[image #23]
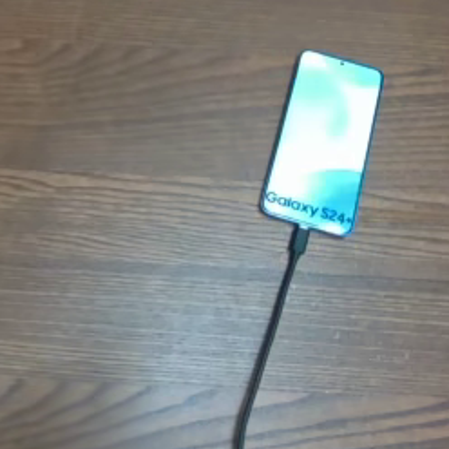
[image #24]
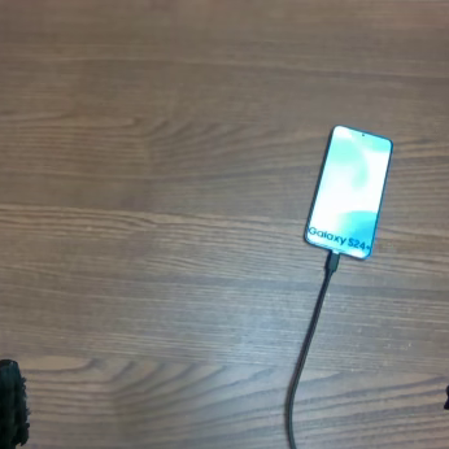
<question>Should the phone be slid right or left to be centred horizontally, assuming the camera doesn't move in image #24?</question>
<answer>Left</answer>
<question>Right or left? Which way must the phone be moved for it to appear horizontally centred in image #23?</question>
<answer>Left</answer>
